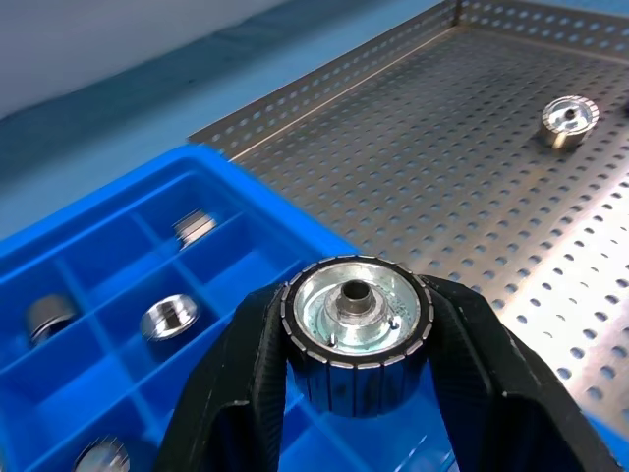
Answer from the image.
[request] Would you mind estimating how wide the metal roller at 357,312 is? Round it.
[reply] I'd put it at 3 cm.
